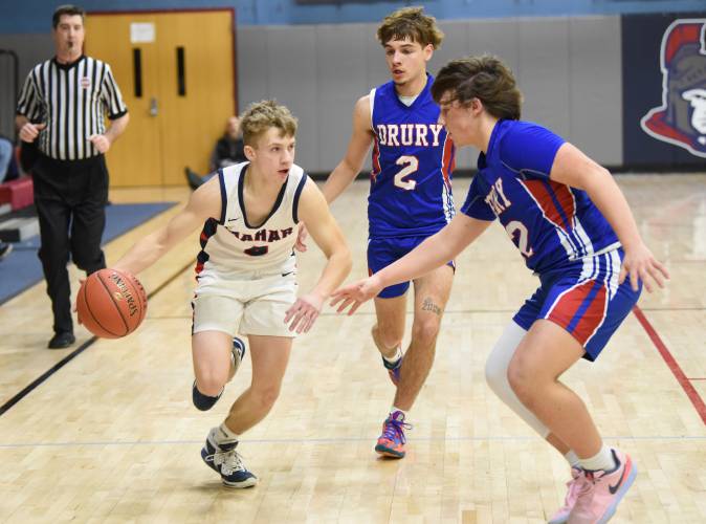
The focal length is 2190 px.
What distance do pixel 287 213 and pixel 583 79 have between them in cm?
2385

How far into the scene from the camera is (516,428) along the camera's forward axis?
9.26 m

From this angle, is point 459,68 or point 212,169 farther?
point 212,169

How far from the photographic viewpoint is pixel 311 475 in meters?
8.27

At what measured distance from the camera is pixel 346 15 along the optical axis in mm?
31662

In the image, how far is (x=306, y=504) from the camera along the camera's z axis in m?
7.67

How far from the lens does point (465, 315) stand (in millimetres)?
14030

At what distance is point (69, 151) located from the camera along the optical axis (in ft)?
40.8

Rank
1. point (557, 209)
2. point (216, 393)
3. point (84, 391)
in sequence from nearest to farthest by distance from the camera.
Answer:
point (557, 209), point (216, 393), point (84, 391)

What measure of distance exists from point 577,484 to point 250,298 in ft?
5.38

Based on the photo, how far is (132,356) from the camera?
40.1 ft

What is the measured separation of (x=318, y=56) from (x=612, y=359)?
2022 cm

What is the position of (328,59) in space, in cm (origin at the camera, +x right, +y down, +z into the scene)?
(-35, -290, 3133)

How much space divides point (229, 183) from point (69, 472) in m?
1.47

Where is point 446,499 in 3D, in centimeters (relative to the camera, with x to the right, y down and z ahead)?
(33, 83, 765)

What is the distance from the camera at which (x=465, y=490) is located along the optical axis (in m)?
7.81

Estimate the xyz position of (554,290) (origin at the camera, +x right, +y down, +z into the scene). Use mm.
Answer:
(609, 87, 6618)

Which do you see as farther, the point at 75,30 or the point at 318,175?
the point at 318,175

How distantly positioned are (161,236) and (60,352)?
4.92 meters

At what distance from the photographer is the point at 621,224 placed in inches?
243

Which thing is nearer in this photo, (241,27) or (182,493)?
(182,493)

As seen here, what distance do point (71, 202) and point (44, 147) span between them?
351mm

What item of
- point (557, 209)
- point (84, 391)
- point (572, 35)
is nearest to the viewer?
point (557, 209)
